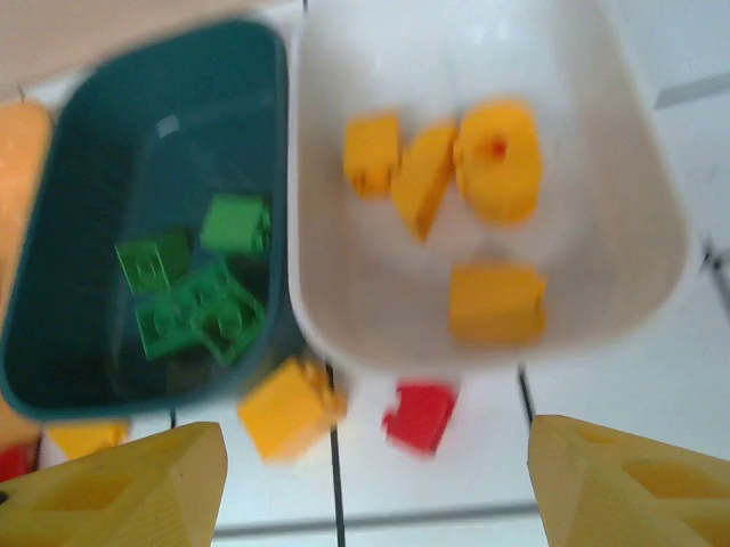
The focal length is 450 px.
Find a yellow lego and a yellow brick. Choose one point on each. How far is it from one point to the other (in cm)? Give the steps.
Yellow lego: at (292, 409), depth ≈ 21.6 cm
Yellow brick: at (419, 187), depth ≈ 23.8 cm
Gap in the image plane ≈ 12.8 cm
Depth gap = 23.8 - 21.6 = 2.2 cm
Straight-line distance = √(gap in the image plane² + depth gap²) = √(12.8² + 2.2²) = 13.0 cm
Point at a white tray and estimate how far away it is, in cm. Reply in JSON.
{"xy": [609, 239], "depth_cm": 22.9}
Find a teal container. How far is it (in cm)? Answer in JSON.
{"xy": [176, 124], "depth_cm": 34.5}
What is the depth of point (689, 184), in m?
0.234
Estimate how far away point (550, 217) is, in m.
0.245
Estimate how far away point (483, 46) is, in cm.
29.7
